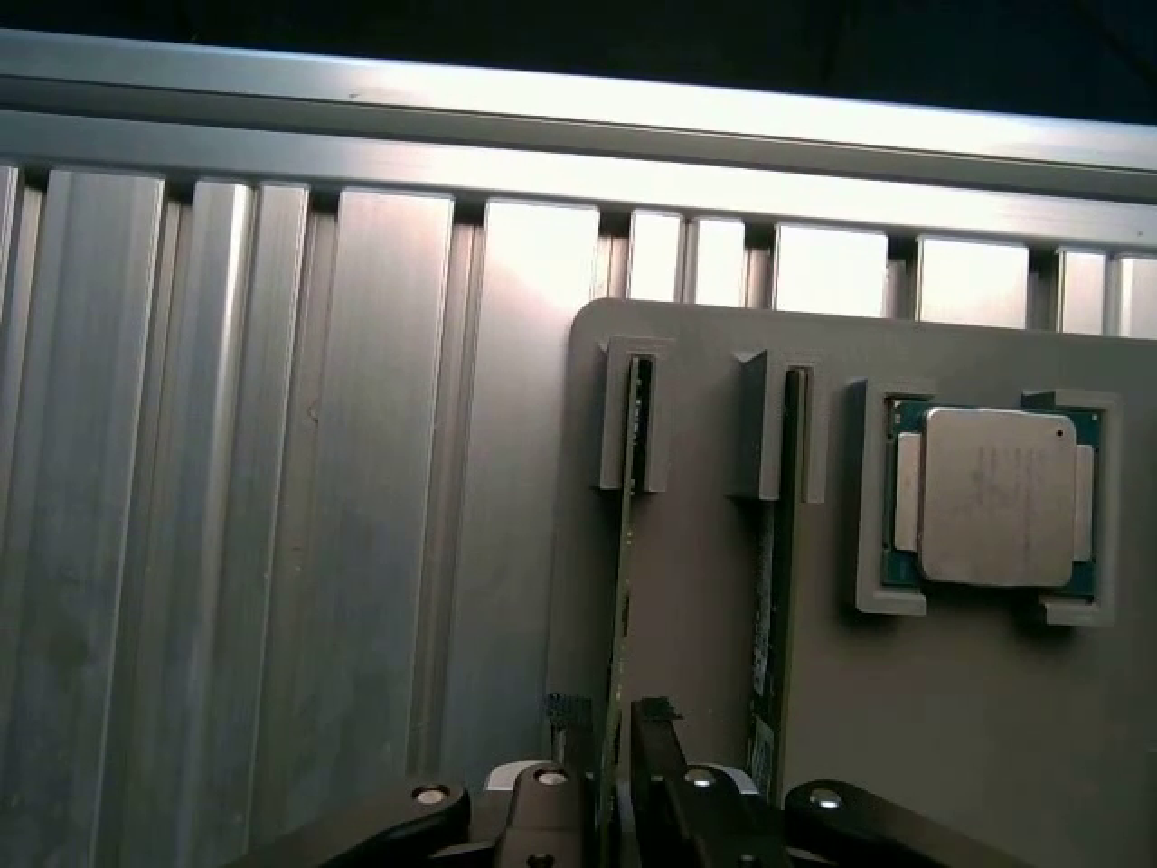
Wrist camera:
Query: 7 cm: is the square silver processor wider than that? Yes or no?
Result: No.
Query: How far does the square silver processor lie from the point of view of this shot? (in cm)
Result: 17.0
